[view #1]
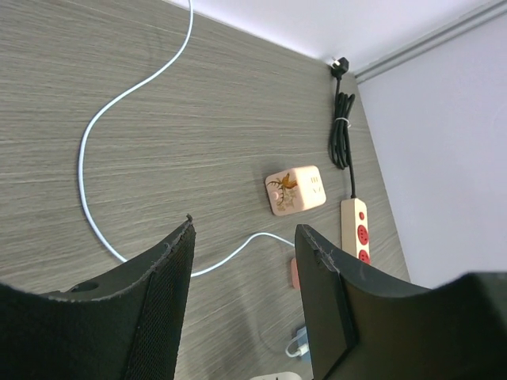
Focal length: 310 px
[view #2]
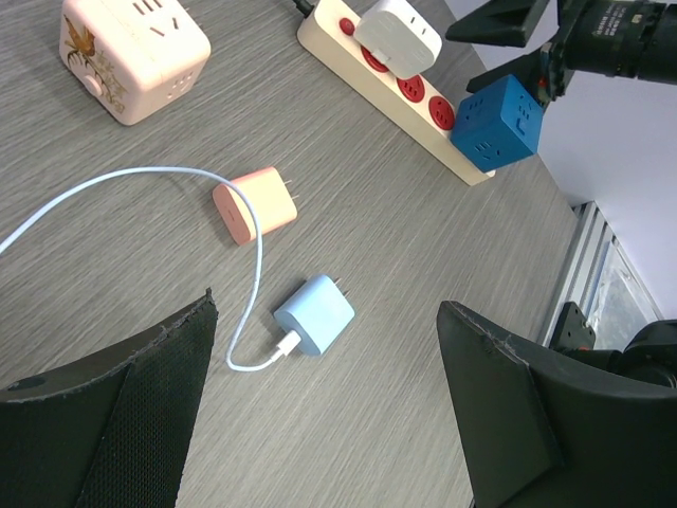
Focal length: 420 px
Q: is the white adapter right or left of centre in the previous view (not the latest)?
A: right
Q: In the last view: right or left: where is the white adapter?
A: left
